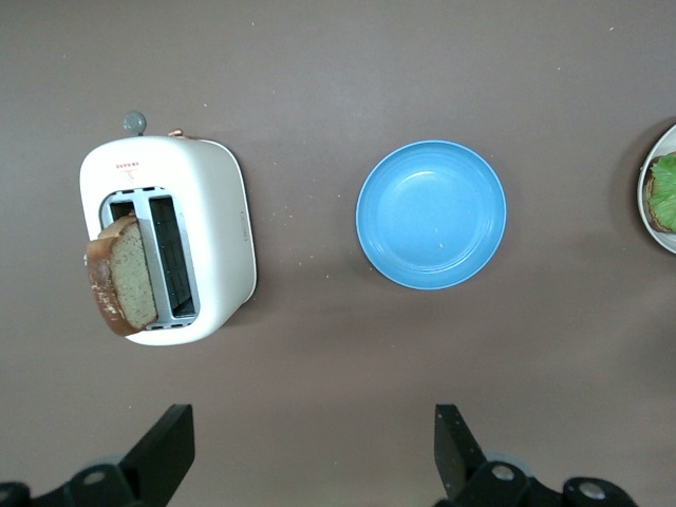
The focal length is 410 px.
Taking the blue plate located at (430, 205) as the reference, is the slice closer or farther from the camera's point of view?
closer

Versus the blue plate located at (430, 205), is the slice further right or further left in the image?
left

To bring the blue plate located at (430, 205) to the white toaster, should the robot move it toward the left or the right side of the image?
left

